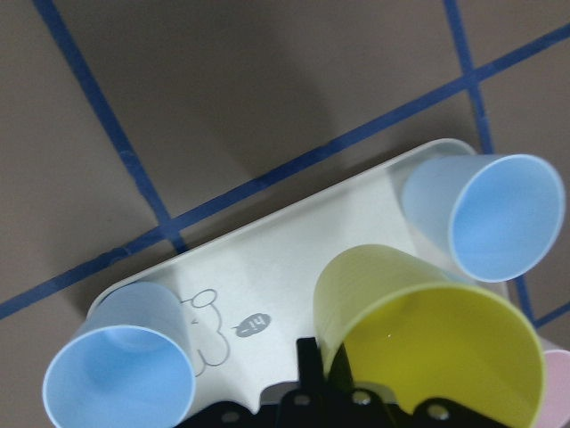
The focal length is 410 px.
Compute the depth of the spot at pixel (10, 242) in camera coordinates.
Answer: Roughly 0.27m
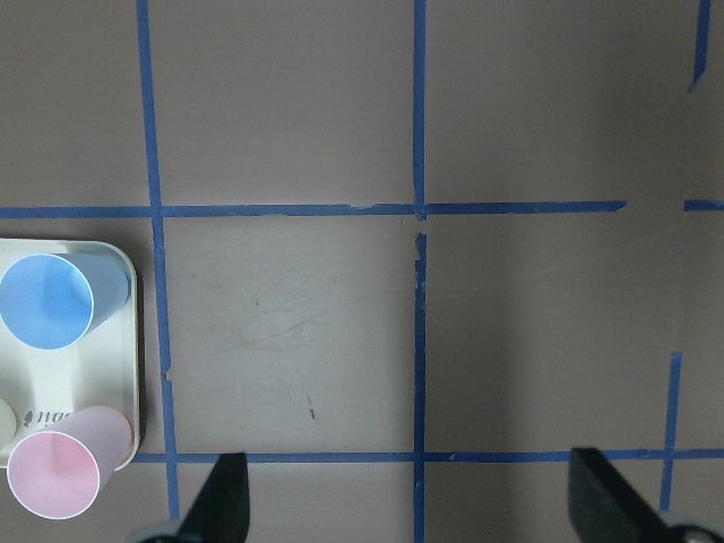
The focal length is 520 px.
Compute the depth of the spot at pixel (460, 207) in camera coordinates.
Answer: Roughly 0.48m
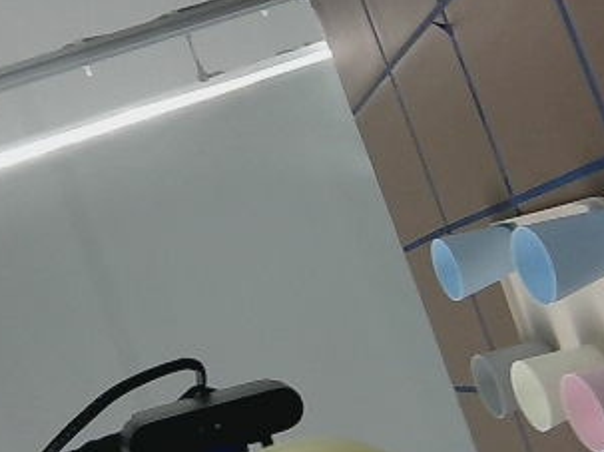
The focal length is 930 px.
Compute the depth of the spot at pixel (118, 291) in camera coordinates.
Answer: Roughly 2.60m
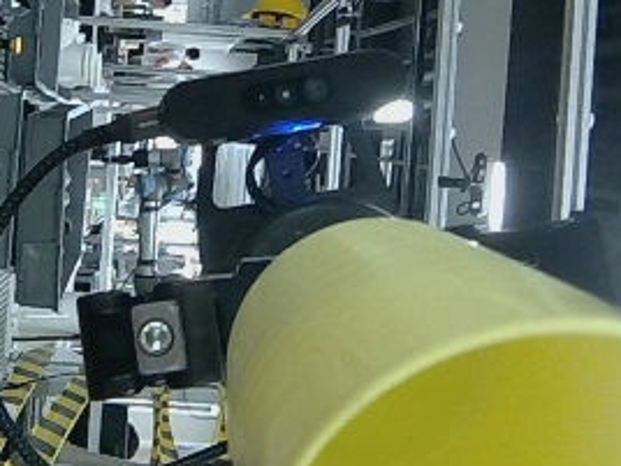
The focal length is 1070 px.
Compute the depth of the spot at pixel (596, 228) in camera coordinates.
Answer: Roughly 0.25m
